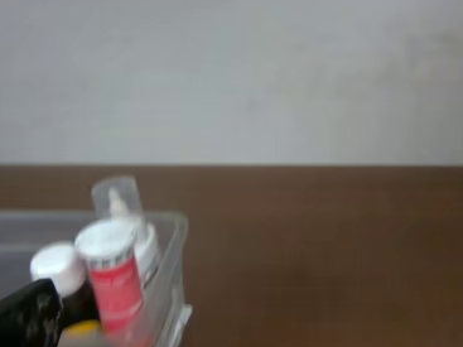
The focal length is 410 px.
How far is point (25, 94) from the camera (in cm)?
65.0
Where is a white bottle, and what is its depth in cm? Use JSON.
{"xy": [148, 255], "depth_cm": 29.3}
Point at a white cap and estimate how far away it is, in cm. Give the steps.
Location: (57, 265)
Edges: (44, 247), (70, 293)
Apparent size = sqrt((70 - 44)^2 + (293 - 247)^2) = 53 px
Physical size: about 3.6 cm
Depth = focal length * physical size / apparent size = 410 * 3.6 / 53 = 27.8 cm
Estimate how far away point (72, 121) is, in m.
0.661
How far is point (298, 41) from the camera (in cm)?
58.8
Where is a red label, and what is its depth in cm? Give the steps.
Location: (116, 280)
Edges: (97, 300), (140, 289)
Apparent size = sqrt((140 - 97)^2 + (300 - 289)^2) = 44 px
Physical size: about 2.5 cm
Depth = focal length * physical size / apparent size = 410 * 2.5 / 44 = 23.3 cm
